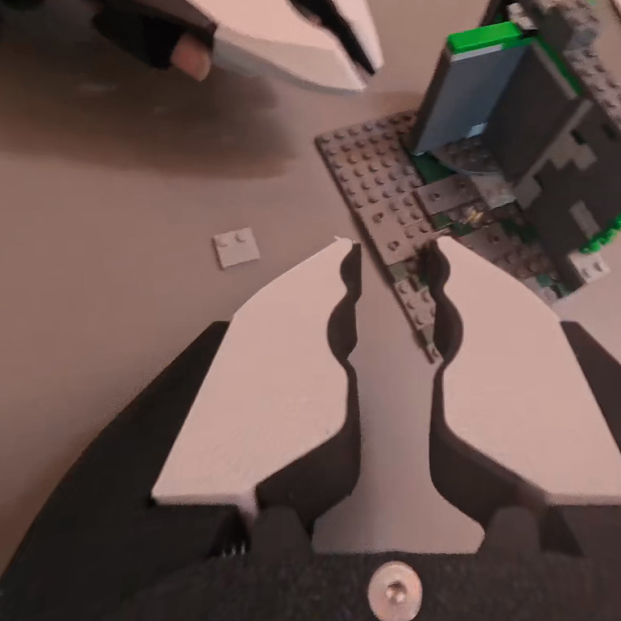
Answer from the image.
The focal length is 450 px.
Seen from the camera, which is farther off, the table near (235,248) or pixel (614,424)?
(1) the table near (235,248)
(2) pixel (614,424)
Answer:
(1)
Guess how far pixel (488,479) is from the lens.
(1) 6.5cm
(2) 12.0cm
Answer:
(1)
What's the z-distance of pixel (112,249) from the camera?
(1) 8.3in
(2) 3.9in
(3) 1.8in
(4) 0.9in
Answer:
(1)
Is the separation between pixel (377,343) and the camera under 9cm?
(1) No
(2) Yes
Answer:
(1)
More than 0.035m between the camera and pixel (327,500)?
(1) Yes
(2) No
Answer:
(1)
